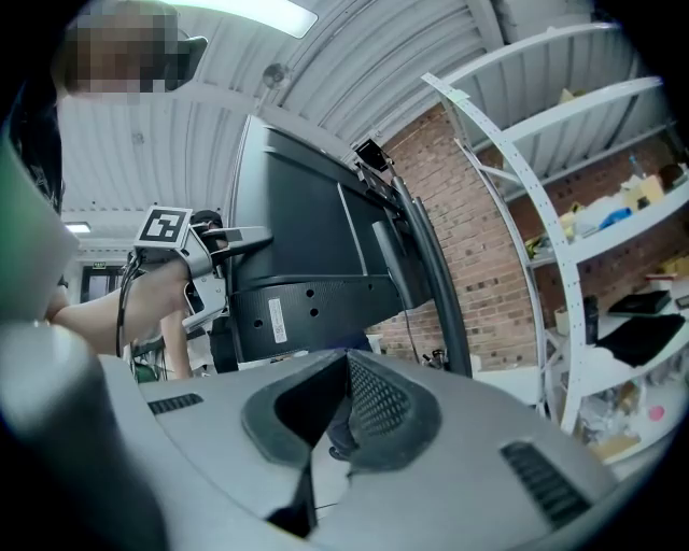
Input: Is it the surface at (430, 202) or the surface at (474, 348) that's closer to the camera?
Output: surface at (474, 348)
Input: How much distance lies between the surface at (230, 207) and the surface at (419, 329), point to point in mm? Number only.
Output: 1375
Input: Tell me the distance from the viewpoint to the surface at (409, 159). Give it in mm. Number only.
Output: 1216
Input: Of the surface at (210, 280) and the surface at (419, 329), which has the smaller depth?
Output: surface at (210, 280)
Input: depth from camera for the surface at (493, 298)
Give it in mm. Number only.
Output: 824
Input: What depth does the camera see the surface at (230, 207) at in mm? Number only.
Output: 245
